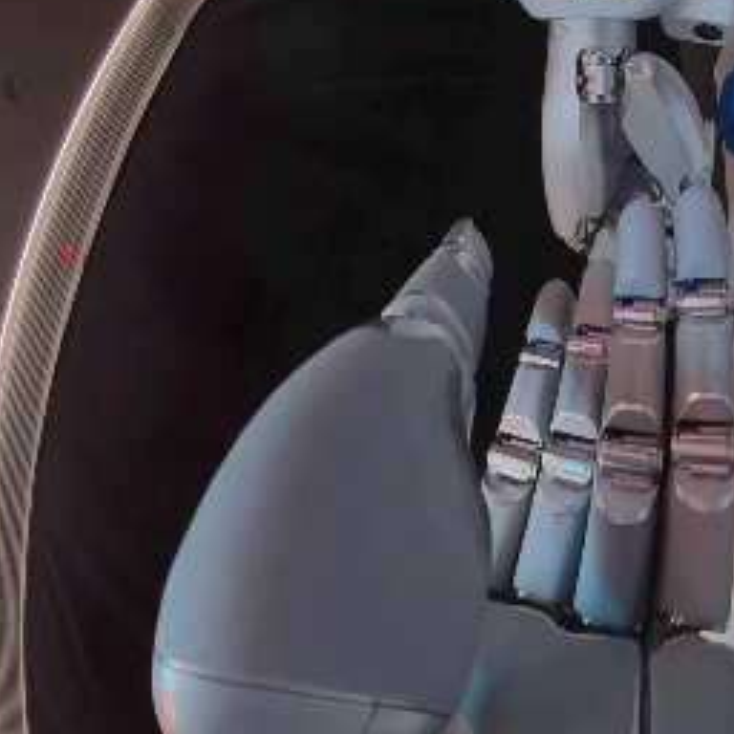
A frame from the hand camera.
Using depth, how far is the point at (130, 144) from the point at (316, 127)? Answer: Approx. 81.3 cm.
Need the farther of the point at (121, 144) and the point at (488, 182) from the camera. Answer: The point at (121, 144).
distance camera the point at (227, 58) Answer: Approx. 101.1 cm.
Straight-line distance, the point at (121, 144) to the point at (488, 182)? Answer: Approx. 123.1 cm.
I'd like the distance from the camera to the point at (431, 184). Answer: Approx. 67.8 cm.
What distance separates the point at (316, 127) from the camera? Answer: Approx. 81.1 cm.
